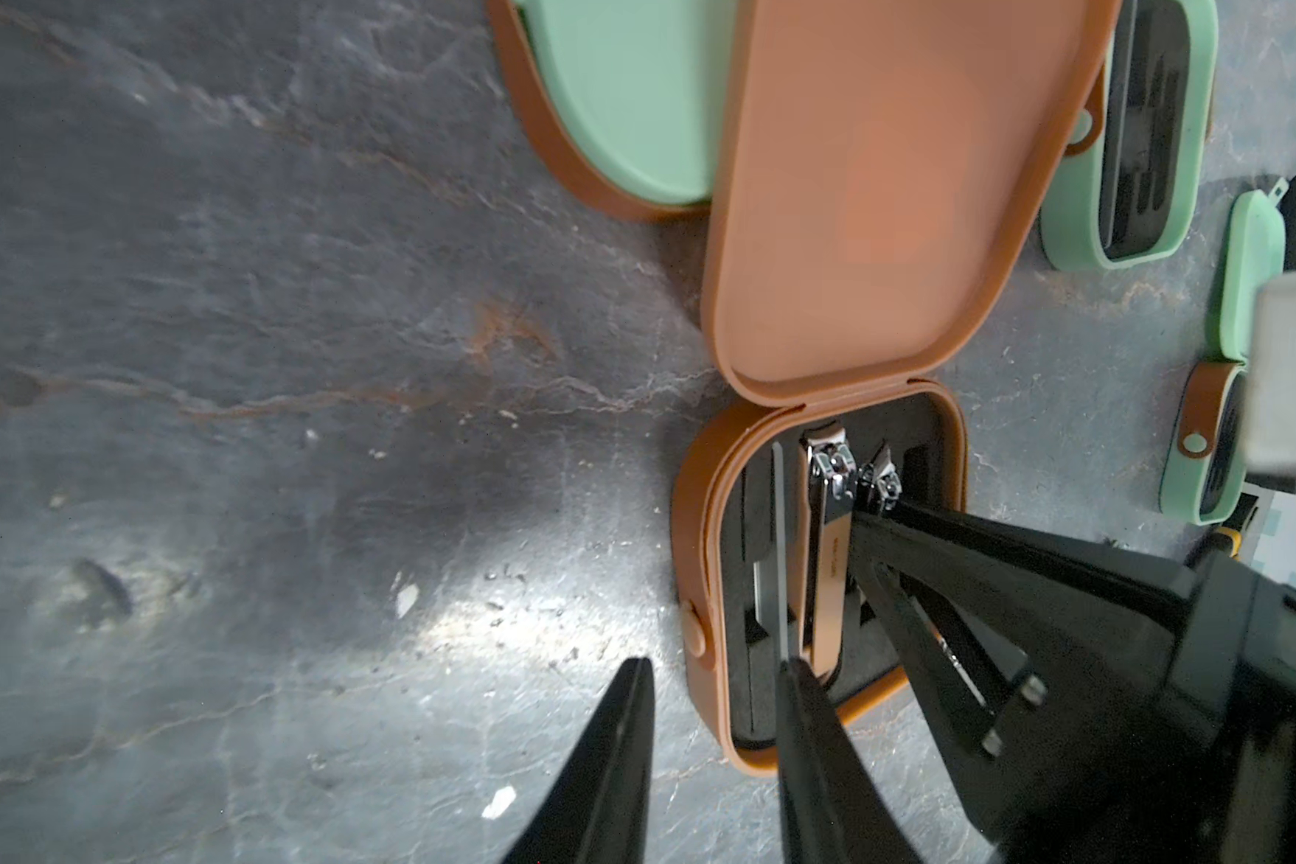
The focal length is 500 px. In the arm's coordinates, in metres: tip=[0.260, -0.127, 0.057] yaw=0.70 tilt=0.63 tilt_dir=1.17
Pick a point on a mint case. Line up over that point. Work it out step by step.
Mint case: at (626, 95)
Where the gripper would land: (618, 581)
Error right in the picture ≈ -0.006 m
Error up in the picture ≈ 0.102 m
Picture right, in the arm's axes = (cos(yaw), sin(yaw)) = (cos(0.70), sin(0.70)) = (0.765, 0.644)
Picture up, in the arm's axes = (-sin(yaw), cos(yaw)) = (-0.644, 0.765)
Move = error right × picture right + error up × picture up = -0.006 × (0.765, 0.644) + 0.102 × (-0.644, 0.765) = (-0.070, 0.074) m
Goal = tip + move = (0.260, -0.127) + (-0.070, 0.074) = (0.190, -0.053) m
Distance to move = √((-0.070)² + 0.074²) = 0.102 m
Already lined up (within 0.02 m)? 0.102 ≥ 0.02, so no
